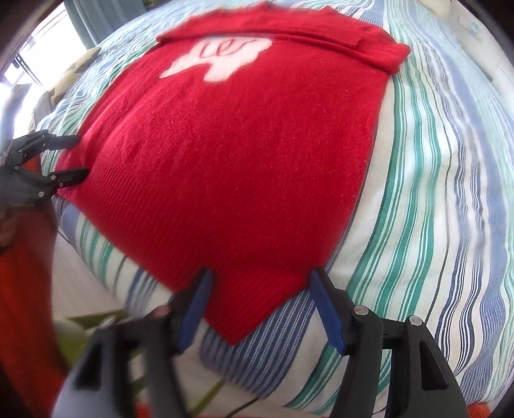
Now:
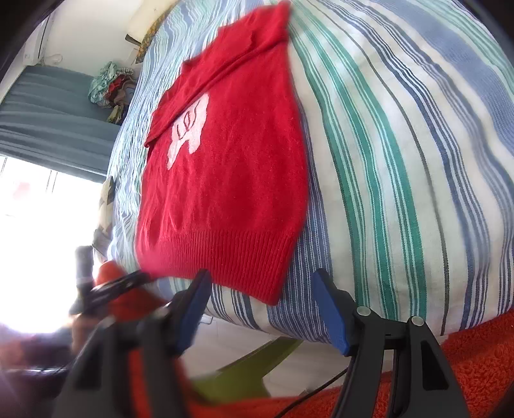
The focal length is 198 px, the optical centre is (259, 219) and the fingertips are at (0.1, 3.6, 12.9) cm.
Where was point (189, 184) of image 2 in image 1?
[176, 113]
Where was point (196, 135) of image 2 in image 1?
[228, 67]
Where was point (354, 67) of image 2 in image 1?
[438, 163]
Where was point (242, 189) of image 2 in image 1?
[253, 186]
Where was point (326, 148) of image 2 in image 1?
[372, 218]
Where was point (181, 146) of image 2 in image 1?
[196, 64]
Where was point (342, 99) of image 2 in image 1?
[413, 182]
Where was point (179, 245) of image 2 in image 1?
[117, 186]
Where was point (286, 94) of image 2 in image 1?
[370, 125]
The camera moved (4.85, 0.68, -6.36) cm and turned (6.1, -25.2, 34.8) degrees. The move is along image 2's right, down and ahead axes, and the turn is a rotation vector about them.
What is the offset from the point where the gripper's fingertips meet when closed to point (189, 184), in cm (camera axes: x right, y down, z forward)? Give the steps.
Same point in image 1: (176, 113)
Lens distortion: too large to triangulate
Depth by eye ≈ 22.8 cm
Right of the camera ≈ -8.5 cm
Down from the camera ≈ -4.3 cm
Offset = (right, down, depth) - fingertips = (-8.5, -4.3, 22.8) - (0.1, 3.6, 12.9) = (-8.6, -7.9, 9.9) cm
Would the fingertips close on that exact spot? no
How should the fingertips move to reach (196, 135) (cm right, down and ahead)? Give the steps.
Same point in image 1: (228, 67)
Lens distortion: too large to triangulate
Depth by eye ≈ 24.2 cm
Right of the camera ≈ -8.5 cm
Down from the camera ≈ -11.5 cm
Offset = (right, down, depth) - fingertips = (-8.5, -11.5, 24.2) - (0.1, 3.6, 12.9) = (-8.6, -15.1, 11.3) cm
Would the fingertips close on that exact spot? no
